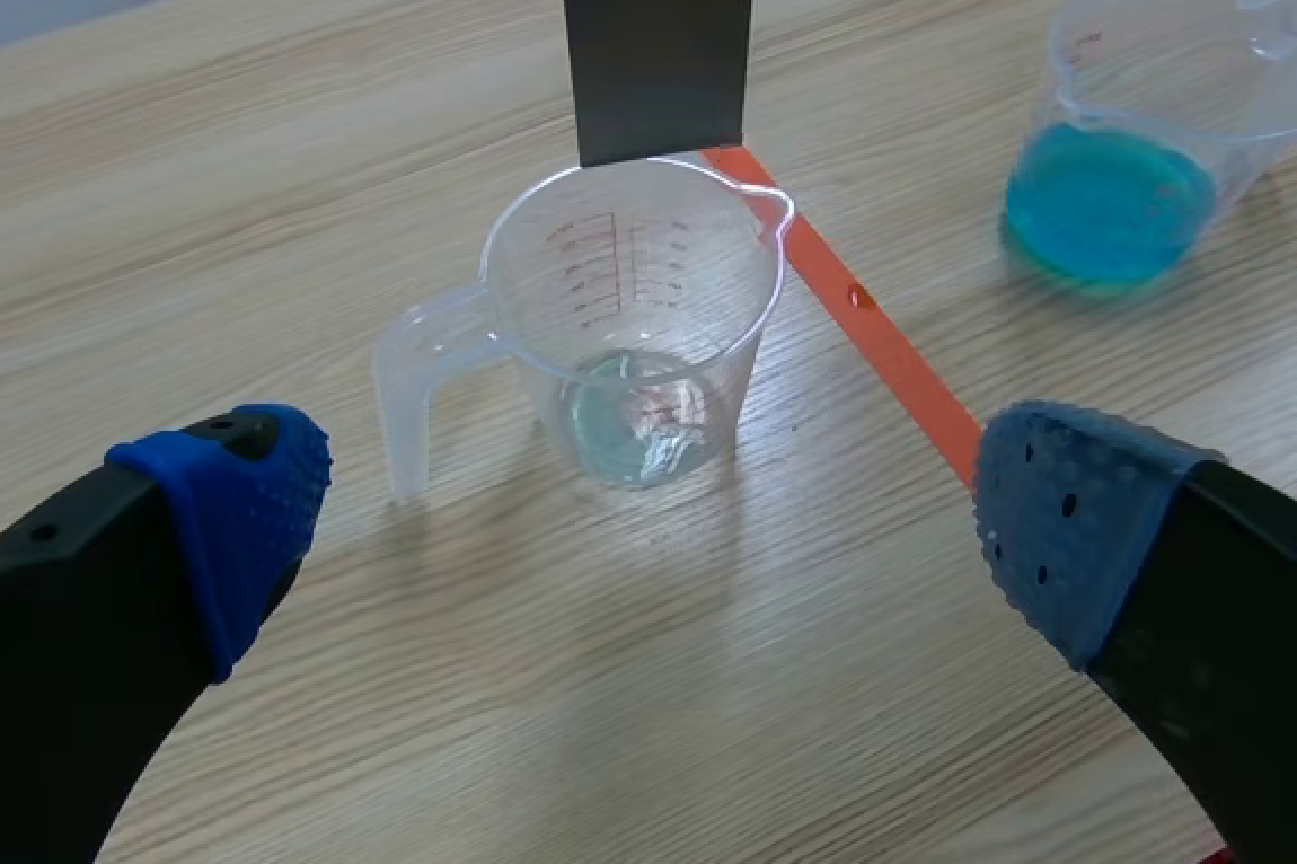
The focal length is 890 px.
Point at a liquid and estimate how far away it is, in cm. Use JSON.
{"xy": [1104, 204], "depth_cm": 33.3}
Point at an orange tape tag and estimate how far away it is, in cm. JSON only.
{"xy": [894, 357], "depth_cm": 35.2}
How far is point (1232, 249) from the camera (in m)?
0.373
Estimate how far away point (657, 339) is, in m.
0.358
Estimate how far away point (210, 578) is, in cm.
9.3
